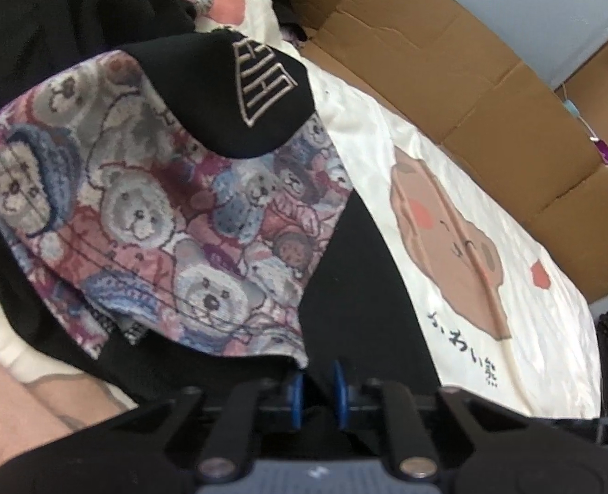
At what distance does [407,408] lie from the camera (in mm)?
80

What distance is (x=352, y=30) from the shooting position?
492 millimetres

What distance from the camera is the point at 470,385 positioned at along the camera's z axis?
0.828ft

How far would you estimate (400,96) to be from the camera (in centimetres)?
53.5

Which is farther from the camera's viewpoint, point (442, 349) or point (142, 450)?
point (442, 349)

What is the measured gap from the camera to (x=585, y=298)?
489 millimetres

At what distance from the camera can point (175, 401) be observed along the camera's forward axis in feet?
0.273

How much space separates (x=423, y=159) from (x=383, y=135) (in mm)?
66

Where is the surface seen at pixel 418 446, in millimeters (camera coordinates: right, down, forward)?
(24, 41, 61)

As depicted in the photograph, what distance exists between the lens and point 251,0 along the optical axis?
310mm

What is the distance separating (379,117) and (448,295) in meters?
0.235

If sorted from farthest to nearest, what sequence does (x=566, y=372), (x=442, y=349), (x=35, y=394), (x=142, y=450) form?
(x=566, y=372) > (x=442, y=349) > (x=35, y=394) > (x=142, y=450)

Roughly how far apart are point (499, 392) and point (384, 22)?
1.776 ft

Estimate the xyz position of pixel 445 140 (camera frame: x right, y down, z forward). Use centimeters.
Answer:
(24.0, -18.9, 54.7)

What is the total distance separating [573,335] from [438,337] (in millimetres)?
347

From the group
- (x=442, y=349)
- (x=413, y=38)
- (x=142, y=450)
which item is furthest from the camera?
(x=413, y=38)

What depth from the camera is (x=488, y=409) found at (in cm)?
7.6

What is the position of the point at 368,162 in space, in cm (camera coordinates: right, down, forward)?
(6.6, -8.9, 35.0)

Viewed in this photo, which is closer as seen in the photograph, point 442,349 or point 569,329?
point 442,349

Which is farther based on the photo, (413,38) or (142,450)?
(413,38)

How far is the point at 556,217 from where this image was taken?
18.42 inches

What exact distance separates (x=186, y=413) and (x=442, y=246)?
31.9cm

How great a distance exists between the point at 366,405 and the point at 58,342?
138 mm
